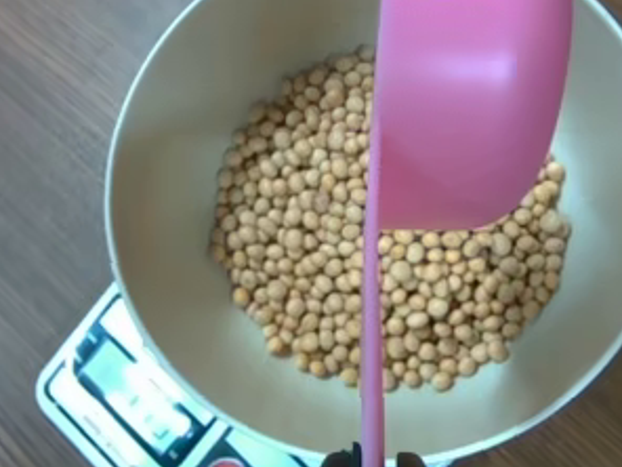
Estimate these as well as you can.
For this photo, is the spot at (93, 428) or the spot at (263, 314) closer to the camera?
the spot at (263, 314)
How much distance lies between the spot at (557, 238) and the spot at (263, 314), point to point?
4.3 inches
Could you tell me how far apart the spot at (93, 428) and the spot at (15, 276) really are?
3.4 inches
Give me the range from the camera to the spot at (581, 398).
10.5 inches
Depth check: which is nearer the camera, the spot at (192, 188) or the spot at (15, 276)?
the spot at (192, 188)
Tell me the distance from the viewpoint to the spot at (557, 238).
9.3 inches
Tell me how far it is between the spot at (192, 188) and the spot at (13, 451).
6.0 inches
